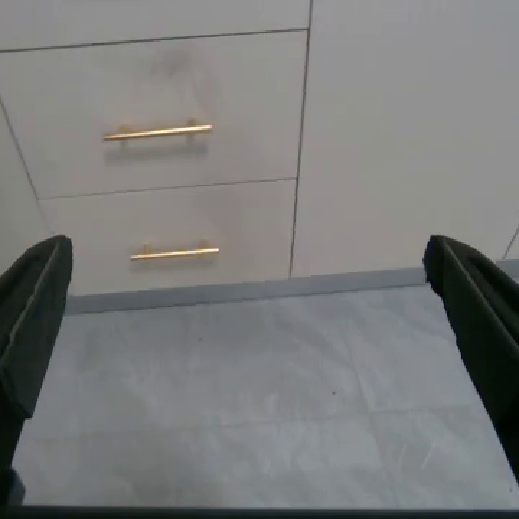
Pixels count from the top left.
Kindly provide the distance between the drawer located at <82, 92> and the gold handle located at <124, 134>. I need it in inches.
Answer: Roughly 3.2 inches
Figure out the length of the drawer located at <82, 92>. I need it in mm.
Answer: Roughly 423 millimetres
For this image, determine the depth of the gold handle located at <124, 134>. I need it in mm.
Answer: Roughly 697 millimetres
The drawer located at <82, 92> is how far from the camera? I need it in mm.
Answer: Roughly 657 millimetres
